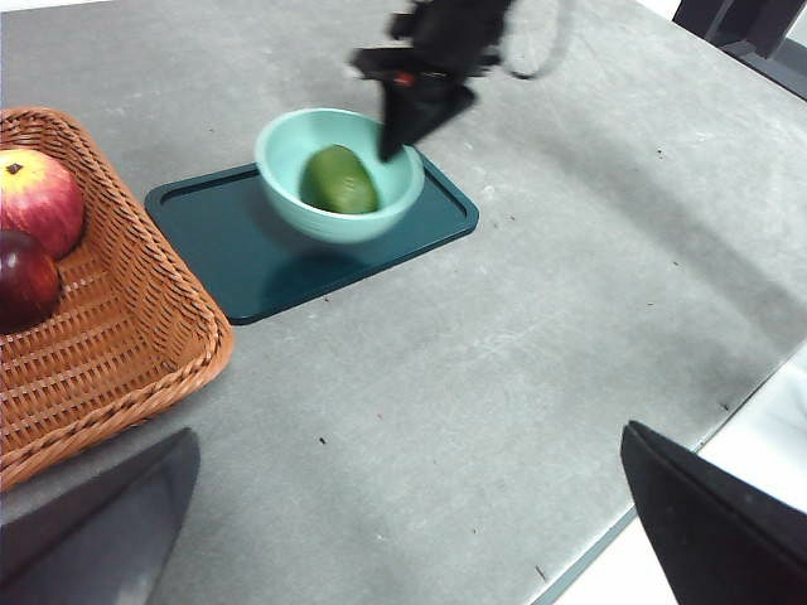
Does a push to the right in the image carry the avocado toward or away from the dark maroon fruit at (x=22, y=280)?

away from

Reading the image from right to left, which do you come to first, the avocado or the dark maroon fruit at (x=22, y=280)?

the avocado

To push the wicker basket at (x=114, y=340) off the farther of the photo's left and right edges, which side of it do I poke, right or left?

left

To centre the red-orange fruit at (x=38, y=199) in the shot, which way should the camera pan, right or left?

left

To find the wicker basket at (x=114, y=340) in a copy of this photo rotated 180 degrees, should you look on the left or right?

right

